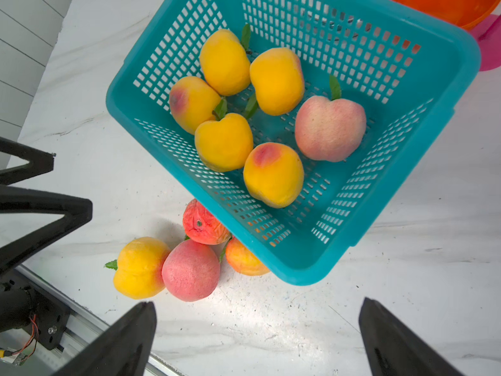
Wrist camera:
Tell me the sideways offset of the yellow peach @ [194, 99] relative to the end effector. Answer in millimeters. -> 88 mm to the left, approximately.
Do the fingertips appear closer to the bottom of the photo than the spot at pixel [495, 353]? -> No.
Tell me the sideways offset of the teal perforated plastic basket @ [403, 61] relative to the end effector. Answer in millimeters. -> 152 mm to the right, approximately.
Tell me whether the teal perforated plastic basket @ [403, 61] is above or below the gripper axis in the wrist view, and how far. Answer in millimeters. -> Should be 101 mm up.
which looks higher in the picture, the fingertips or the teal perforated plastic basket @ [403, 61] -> In the picture, the teal perforated plastic basket @ [403, 61] appears higher than the fingertips.
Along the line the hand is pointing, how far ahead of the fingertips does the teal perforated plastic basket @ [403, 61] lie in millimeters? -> 198 mm.
